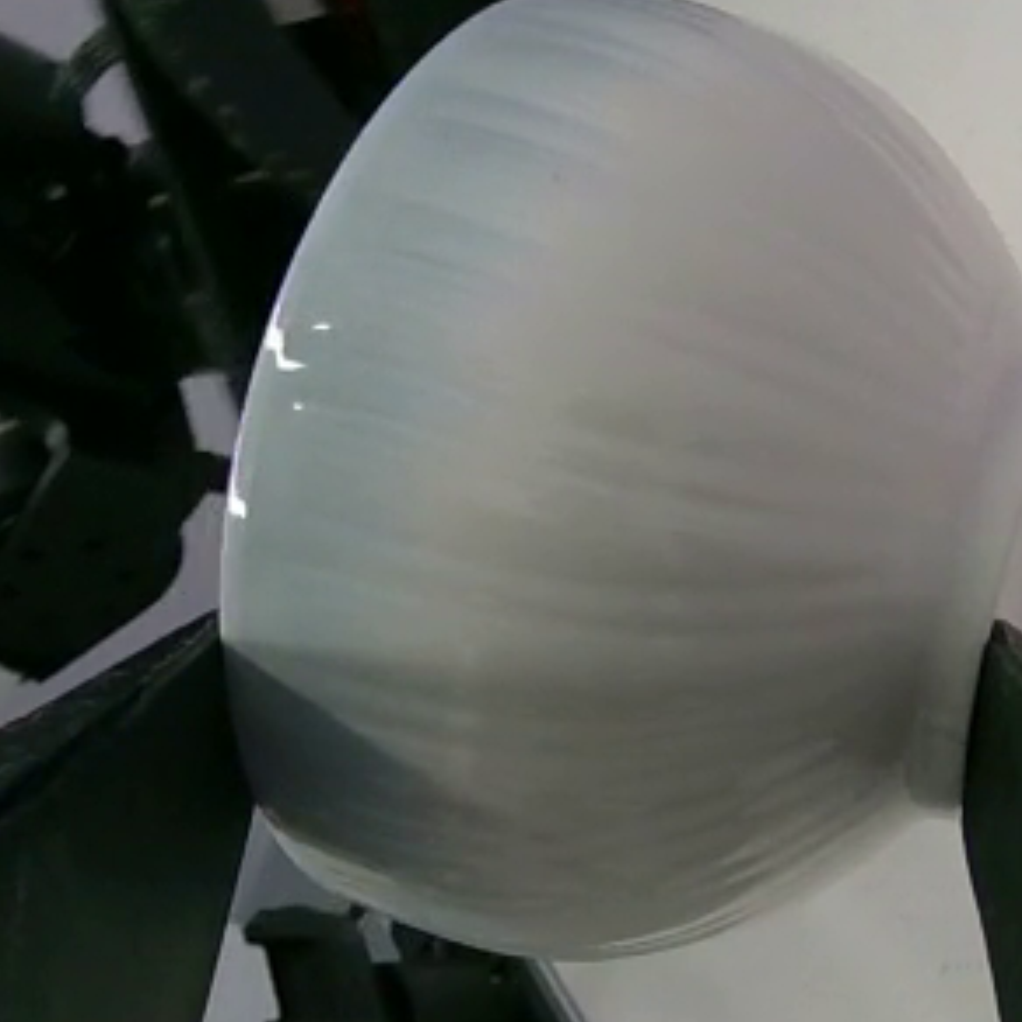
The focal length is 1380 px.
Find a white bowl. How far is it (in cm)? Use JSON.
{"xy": [666, 453], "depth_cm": 12.1}
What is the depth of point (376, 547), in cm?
12.3
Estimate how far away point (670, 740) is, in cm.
12.6
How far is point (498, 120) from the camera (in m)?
0.130
